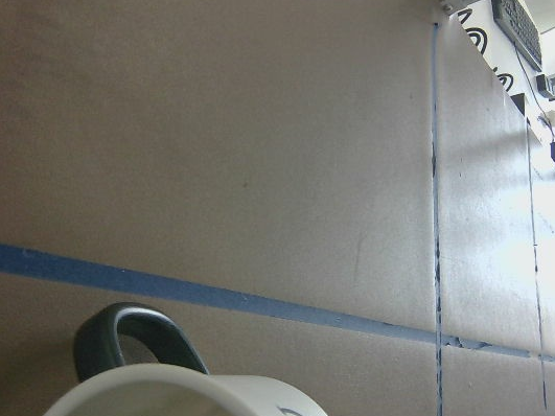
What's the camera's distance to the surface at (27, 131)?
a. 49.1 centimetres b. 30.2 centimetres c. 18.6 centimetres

c

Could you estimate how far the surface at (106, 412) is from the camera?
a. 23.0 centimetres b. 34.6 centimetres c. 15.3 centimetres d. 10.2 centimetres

c

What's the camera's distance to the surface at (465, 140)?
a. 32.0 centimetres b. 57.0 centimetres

b

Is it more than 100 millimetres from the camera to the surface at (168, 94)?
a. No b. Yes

b

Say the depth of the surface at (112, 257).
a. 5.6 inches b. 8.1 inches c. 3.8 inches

b

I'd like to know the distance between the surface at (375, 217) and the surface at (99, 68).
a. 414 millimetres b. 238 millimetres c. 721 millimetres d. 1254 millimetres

b

